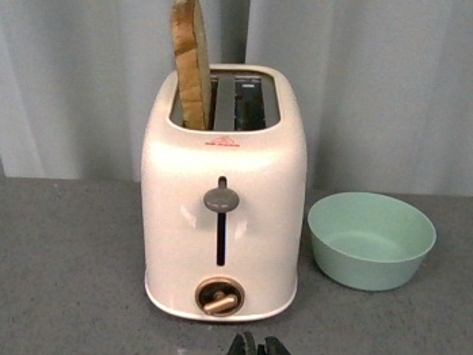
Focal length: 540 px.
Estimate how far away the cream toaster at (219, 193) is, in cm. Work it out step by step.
Actual size ≈ 12.2 cm
Endpoints: (142, 193), (304, 193)
Apparent size = 304 - 142 = 162 px
Distance from the camera = focal length · actual size / apparent size = 540 · 12.2 / 162 = 40.7 cm
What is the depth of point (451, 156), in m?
0.651
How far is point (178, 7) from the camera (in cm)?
42.4
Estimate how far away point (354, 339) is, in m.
0.456
